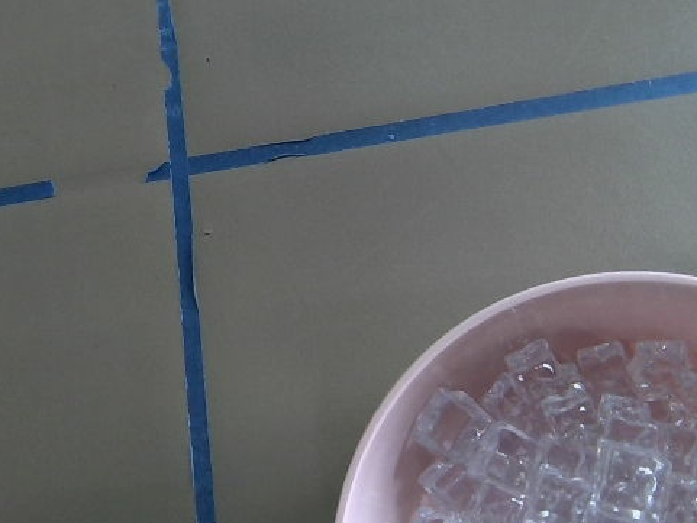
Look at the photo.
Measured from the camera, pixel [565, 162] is 33.4 centimetres away.
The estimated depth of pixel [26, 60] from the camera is 37.4 centimetres.
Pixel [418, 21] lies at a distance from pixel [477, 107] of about 5.7 centimetres.
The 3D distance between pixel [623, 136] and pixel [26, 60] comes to 32.7 centimetres.
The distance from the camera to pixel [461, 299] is 33.2 centimetres.
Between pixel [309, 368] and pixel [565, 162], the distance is 16.3 centimetres.
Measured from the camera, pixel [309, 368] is 33.5 centimetres away.
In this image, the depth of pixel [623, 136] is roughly 33.3 centimetres.
